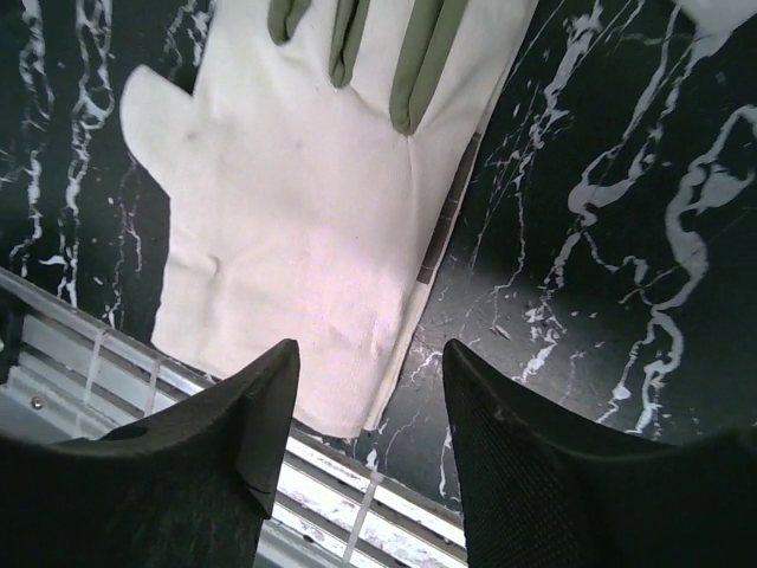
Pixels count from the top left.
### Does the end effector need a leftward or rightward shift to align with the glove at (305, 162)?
left

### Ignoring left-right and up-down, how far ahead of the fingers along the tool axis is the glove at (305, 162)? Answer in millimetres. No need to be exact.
111

